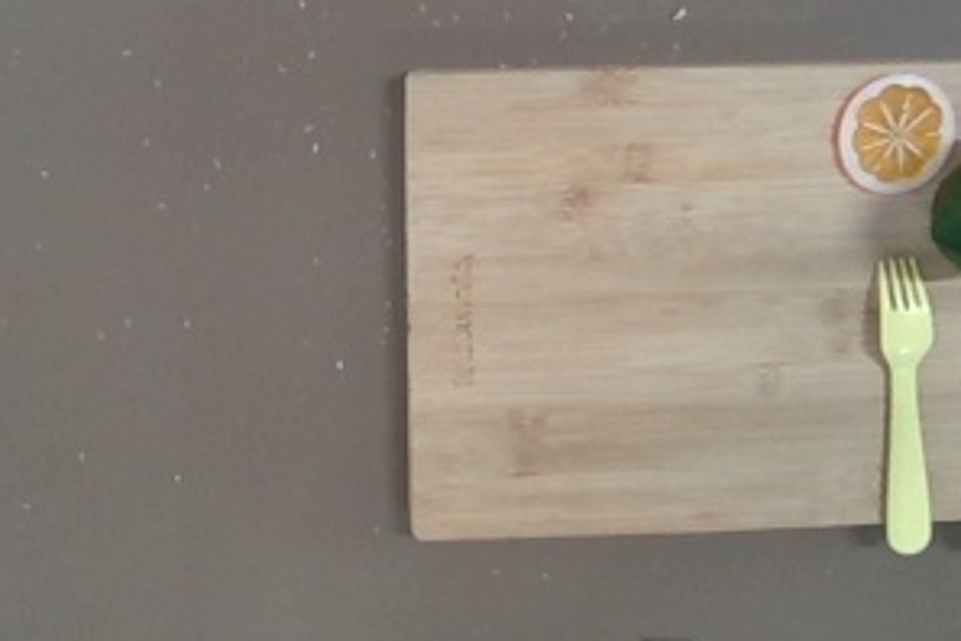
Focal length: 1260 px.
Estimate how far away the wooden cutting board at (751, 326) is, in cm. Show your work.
True size ≈ 23.4 cm
Edges: (747, 69), (755, 525)
Apparent size = √((755 - 747)² + (525 - 69)²) = 456 px
Depth = focal length × true size / apparent size = 1260 × 23.4 / 456 = 64.7 cm
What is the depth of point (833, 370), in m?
0.623
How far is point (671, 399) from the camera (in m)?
0.624
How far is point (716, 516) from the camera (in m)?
0.639
